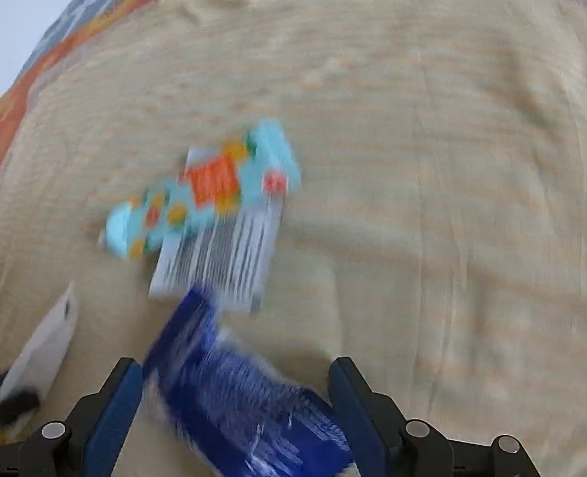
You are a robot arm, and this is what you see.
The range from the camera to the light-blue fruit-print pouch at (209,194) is 14.9 centimetres.
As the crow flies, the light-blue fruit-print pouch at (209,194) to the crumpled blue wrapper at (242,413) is 9.4 centimetres.
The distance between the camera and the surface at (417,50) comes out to 15.1 centimetres.
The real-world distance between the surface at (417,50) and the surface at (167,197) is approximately 15.2 centimetres.
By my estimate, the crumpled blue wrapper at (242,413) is 10.8 centimetres from the camera.
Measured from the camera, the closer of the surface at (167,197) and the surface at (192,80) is the surface at (167,197).
